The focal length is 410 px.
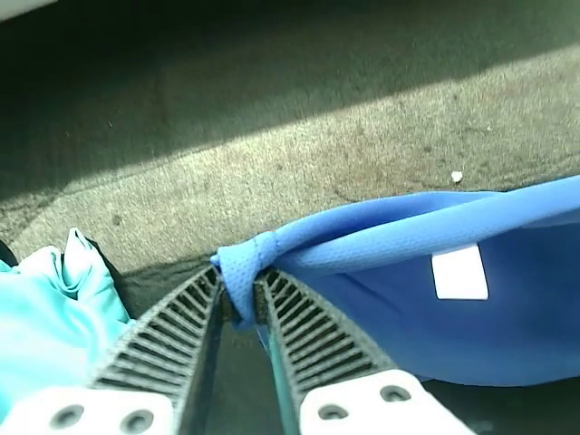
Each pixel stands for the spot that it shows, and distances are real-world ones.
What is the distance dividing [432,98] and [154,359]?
1.095 ft

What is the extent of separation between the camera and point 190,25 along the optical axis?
0.433m

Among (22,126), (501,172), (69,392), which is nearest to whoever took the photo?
(69,392)

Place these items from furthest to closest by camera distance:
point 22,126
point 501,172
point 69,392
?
point 22,126 → point 501,172 → point 69,392

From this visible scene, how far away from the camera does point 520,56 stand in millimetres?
346

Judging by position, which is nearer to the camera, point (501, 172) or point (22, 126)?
point (501, 172)

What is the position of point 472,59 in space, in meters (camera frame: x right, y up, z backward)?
(0.165, 0.131, -0.355)

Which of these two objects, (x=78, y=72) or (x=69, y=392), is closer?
(x=69, y=392)

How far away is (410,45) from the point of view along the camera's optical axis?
372mm

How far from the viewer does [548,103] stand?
1.082 ft

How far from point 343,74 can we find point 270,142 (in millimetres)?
92

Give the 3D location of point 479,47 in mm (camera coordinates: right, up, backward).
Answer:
(172, 141, -356)

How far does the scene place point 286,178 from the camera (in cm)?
36.2

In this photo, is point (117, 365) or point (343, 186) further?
point (343, 186)

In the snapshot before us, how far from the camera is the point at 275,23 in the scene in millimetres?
411

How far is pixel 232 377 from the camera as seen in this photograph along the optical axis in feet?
1.072

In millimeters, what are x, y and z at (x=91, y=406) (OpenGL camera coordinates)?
(-32, -33, -71)

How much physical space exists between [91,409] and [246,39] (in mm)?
401

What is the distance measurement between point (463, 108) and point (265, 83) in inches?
6.98

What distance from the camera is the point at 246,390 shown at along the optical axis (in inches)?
12.68

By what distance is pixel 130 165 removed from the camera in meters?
0.402

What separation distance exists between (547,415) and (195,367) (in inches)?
11.34

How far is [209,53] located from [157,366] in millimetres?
387
